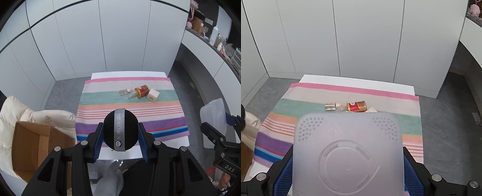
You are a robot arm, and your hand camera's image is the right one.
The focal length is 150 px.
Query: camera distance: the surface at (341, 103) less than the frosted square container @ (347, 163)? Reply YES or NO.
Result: NO
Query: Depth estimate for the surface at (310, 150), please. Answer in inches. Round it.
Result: 3in.
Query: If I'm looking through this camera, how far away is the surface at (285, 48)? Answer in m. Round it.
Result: I'd estimate 1.14m.
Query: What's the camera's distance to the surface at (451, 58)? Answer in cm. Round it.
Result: Its depth is about 93cm.
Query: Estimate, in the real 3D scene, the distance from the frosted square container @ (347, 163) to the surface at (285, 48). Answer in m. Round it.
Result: It's about 1.35m.
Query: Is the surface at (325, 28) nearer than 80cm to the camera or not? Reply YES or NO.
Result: NO
